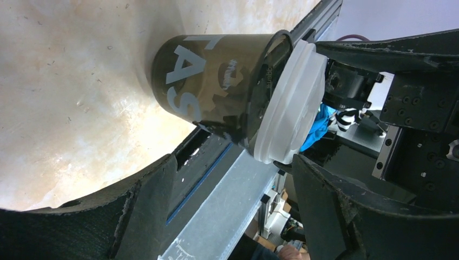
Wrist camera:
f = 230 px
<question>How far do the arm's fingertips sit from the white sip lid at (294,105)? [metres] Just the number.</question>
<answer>0.051</answer>
